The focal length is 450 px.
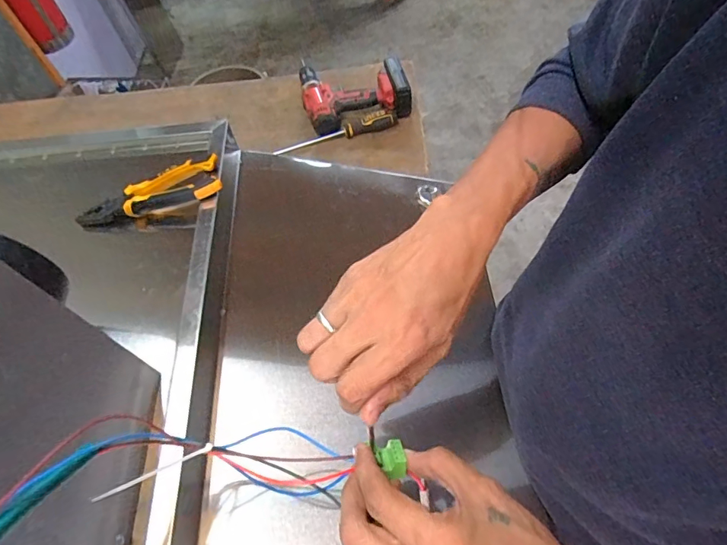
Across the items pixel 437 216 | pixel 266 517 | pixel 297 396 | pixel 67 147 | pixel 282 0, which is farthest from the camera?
pixel 282 0

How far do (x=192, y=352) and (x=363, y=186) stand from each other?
0.33 m

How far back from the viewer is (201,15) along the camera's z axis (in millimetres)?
2433

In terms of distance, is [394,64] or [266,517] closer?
[266,517]

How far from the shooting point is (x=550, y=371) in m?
0.38

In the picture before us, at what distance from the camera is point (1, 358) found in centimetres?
25.4

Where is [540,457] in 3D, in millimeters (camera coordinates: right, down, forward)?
(161, 167, 415)

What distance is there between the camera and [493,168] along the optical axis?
0.35 metres

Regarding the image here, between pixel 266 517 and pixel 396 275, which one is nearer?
pixel 396 275

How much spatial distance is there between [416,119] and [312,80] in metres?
0.23

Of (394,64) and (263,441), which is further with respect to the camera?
(394,64)

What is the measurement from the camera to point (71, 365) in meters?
0.30

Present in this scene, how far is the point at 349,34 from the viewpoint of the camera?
219.6 centimetres

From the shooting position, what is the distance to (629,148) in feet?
1.08

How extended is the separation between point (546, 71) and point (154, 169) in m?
0.47

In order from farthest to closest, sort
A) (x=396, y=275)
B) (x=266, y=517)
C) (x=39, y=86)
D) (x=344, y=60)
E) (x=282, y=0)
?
(x=282, y=0) > (x=344, y=60) > (x=39, y=86) > (x=266, y=517) > (x=396, y=275)

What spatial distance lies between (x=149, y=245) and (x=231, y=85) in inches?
22.50

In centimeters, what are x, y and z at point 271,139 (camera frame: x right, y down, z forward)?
(-18.4, -26.6, 88.8)

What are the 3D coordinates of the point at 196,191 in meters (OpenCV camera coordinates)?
(-0.180, -0.088, 0.482)

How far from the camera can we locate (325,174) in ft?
2.06

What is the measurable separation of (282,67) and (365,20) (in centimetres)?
51.4

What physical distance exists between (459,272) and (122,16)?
2.37m

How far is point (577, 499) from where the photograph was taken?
15.88 inches
